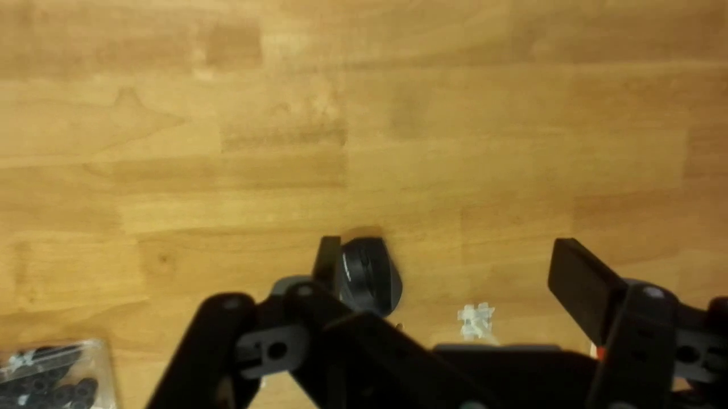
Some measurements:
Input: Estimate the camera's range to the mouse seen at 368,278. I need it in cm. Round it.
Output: 47 centimetres
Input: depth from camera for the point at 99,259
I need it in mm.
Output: 453 millimetres
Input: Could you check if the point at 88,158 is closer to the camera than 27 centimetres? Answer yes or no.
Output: no
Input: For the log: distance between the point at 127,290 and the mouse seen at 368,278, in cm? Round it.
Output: 27 centimetres
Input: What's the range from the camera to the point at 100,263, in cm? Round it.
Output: 45 centimetres
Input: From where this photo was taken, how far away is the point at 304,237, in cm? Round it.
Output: 48 centimetres
